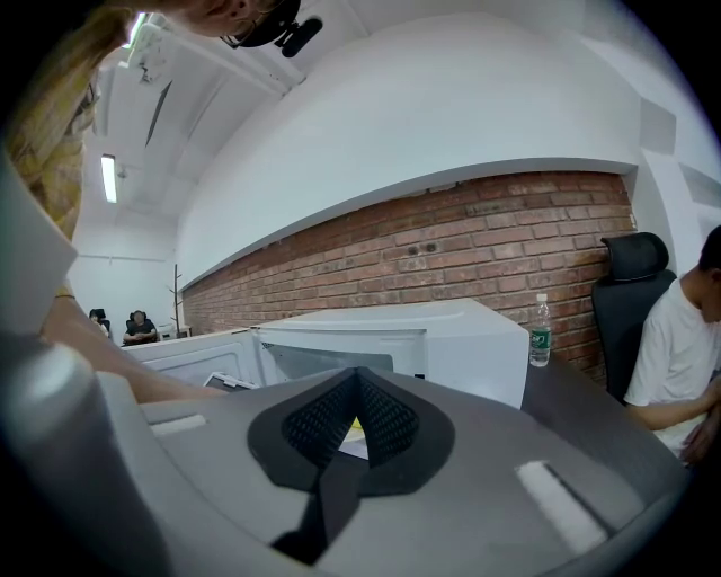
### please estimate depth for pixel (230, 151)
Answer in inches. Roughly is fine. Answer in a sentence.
Measured from the camera, pixel (230, 151) is 51 inches away.

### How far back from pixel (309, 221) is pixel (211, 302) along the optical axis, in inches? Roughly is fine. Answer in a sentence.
Relative to pixel (309, 221), pixel (211, 302) is further back by 34 inches.

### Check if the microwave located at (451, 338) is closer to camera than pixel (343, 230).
yes

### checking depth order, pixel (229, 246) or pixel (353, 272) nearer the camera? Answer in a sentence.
Looking at pixel (229, 246) and pixel (353, 272), what sits nearer the lens is pixel (353, 272).

